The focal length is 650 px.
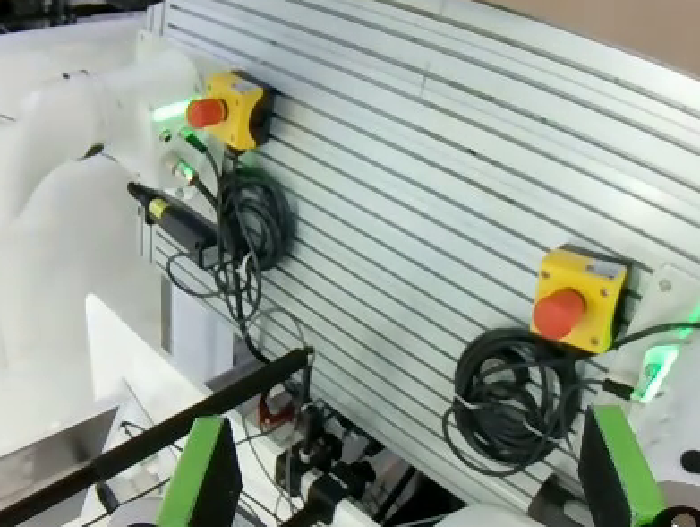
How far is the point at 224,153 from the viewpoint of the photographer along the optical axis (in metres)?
0.888

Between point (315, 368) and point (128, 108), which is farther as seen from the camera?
point (315, 368)

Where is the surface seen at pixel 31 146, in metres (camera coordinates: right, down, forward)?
(-0.380, -0.135, 0.703)

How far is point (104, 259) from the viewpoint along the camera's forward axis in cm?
228.4

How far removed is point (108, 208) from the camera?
219.8 centimetres

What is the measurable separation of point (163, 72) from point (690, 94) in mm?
677

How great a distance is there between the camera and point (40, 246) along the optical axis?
2017mm

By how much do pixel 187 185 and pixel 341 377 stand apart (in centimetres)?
35.0

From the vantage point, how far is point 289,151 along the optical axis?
32.64 inches

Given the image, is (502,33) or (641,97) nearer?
(641,97)

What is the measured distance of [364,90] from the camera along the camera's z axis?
717 mm

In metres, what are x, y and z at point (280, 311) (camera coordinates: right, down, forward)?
(-0.102, 0.069, 0.941)

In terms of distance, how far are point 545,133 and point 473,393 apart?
0.969 ft

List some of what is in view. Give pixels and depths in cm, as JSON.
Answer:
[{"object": "slatted metal panel", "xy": [543, 156], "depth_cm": 60.0}]

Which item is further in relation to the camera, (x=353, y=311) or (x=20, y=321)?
(x=20, y=321)

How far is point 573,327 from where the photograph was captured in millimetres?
528

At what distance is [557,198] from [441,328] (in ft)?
0.739

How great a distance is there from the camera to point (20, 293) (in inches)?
79.54
